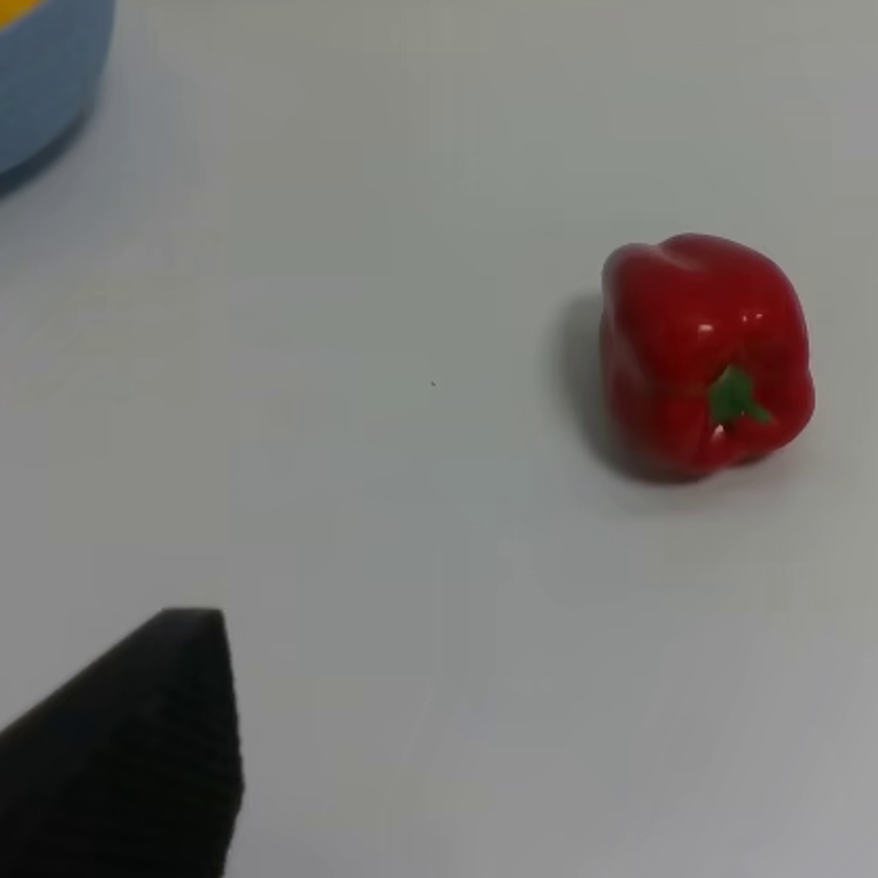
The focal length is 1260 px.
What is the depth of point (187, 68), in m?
0.62
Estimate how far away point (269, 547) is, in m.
0.45
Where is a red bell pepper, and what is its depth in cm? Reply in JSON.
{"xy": [707, 380], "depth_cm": 43.6}
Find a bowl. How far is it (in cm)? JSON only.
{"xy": [32, 72], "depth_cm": 49.2}
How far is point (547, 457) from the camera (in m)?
0.47
